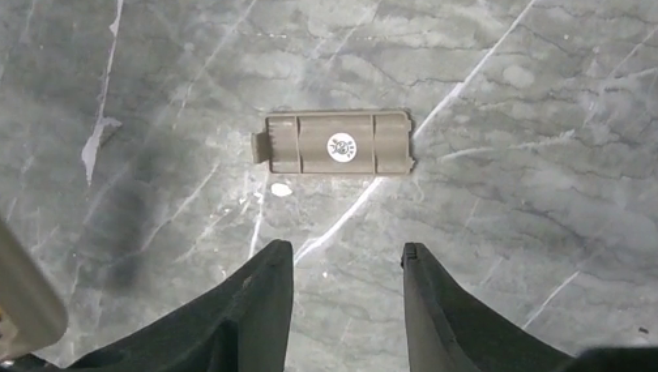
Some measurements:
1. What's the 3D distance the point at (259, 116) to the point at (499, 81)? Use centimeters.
Approximately 9.0 cm
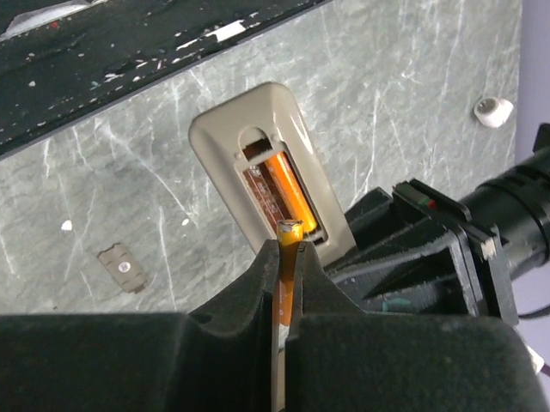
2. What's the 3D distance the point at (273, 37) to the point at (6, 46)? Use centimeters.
Approximately 21.7 cm
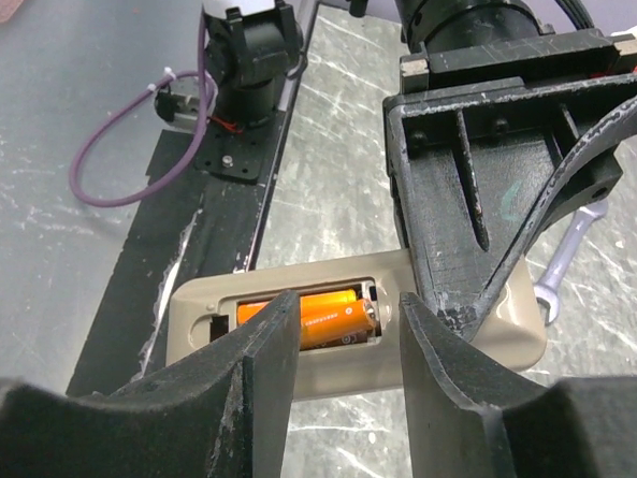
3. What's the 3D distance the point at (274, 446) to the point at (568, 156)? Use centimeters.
Approximately 12.7 cm
